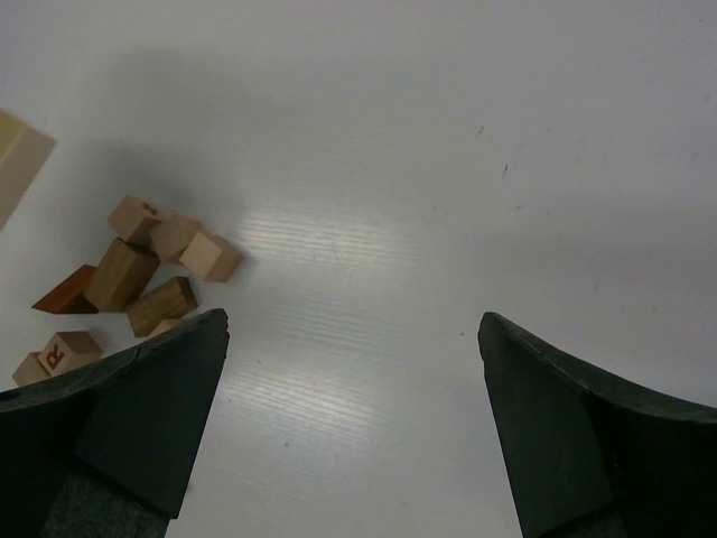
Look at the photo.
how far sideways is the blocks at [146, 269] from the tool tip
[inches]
Left: 7.5 inches.
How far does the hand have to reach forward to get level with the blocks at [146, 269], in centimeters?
16.1 centimeters.
